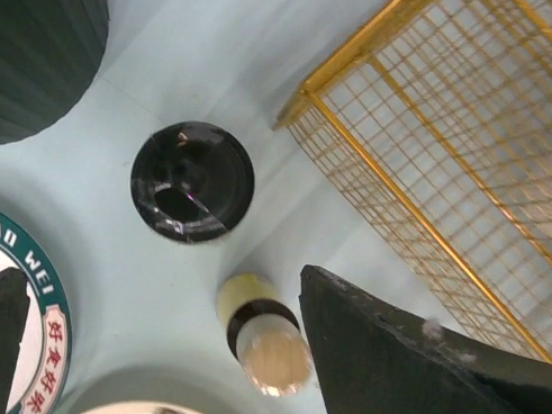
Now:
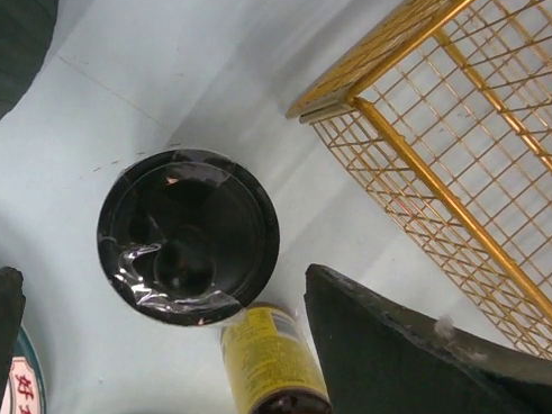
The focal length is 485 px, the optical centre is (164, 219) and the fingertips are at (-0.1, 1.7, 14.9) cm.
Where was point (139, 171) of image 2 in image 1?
[162, 135]
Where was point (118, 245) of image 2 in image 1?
[145, 183]
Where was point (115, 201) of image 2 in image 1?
[144, 155]
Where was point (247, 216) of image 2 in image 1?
[233, 167]
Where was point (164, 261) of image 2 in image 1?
[175, 193]
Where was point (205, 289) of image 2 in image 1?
[202, 214]
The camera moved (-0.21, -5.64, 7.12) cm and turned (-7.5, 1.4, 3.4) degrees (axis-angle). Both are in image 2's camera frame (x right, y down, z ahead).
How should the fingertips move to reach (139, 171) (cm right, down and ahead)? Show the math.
In image 1: (162, 135)
Lens distortion: small
Without the rotation = (162, 135) rotated by (7.5, -1.4, -3.4) degrees = (143, 68)
Disparity in y = 68 - 171 = -103 px
Pixels from centre = 68 - 219 = -151 px
Depth = (focal length * move down - pixels from centre * move ahead) / disparity = (485 * (-5.64) - (-151) * 7.12) / (-103) = (-2735.4 - (-1075.12)) / (-103) = -1660.28 / (-103) = 16.1 cm
Right of the camera = (x - centre x) * depth / focal length = (139 - 164) * 16.1 / 485 = -0.8 cm
Down from the camera = (y - centre y) * depth / focal length = (171 - 219) * 16.1 / 485 = -1.6 cm
From the fingertips = (right, down, depth) - fingertips = (-0.8, -1.6, 16.1) - (-0.1, 1.7, 14.9) = (-0.7, -3.3, 1.2) cm
Is that point where the fingertips would close? no
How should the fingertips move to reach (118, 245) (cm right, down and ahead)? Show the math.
In image 1: (145, 183)
Lens distortion: small
Without the rotation = (145, 183) rotated by (7.5, -1.4, -3.4) degrees = (129, 120)
Disparity in y = 120 - 245 = -125 px
Pixels from centre = 120 - 219 = -99 px
Depth = (focal length * move down - pixels from centre * move ahead) / disparity = (485 * (-5.64) - (-99) * 7.12) / (-125) = (-2735.4 - (-704.88)) / (-125) = -2030.52 / (-125) = 16.2 cm
Right of the camera = (x - centre x) * depth / focal length = (118 - 164) * 16.2 / 485 = -1.5 cm
Down from the camera = (y - centre y) * depth / focal length = (245 - 219) * 16.2 / 485 = 0.9 cm
From the fingertips = (right, down, depth) - fingertips = (-1.5, 0.9, 16.2) - (-0.1, 1.7, 14.9) = (-1.4, -0.8, 1.3) cm
Is that point where the fingertips would close? maybe
